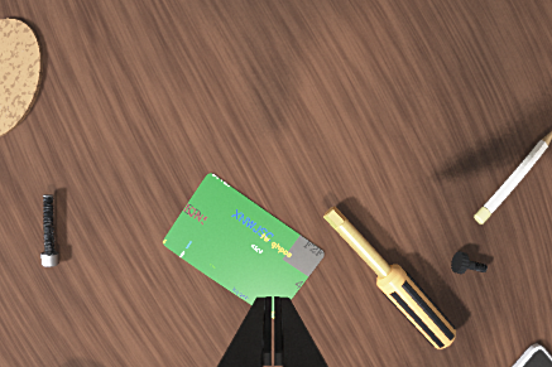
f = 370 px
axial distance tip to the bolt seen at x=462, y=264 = 0.080 meters
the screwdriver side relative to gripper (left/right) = Right
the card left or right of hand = Left
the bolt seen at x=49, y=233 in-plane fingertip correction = 0.146 meters to the left; 0.003 meters up
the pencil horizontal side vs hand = Right
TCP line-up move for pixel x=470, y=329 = 0.143 meters to the right; 0.072 meters down
